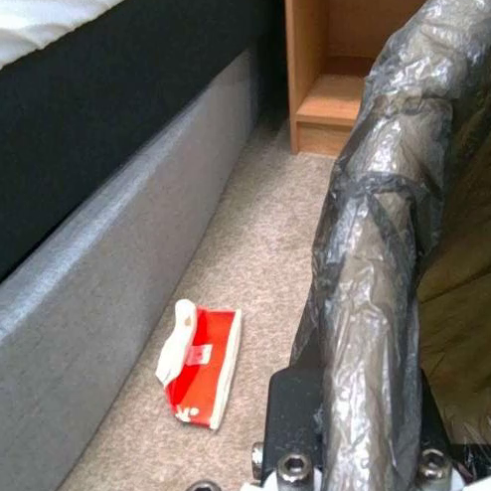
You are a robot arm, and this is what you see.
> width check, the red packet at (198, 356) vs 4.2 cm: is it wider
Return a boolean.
true
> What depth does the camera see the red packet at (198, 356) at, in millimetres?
Roughly 647 mm.
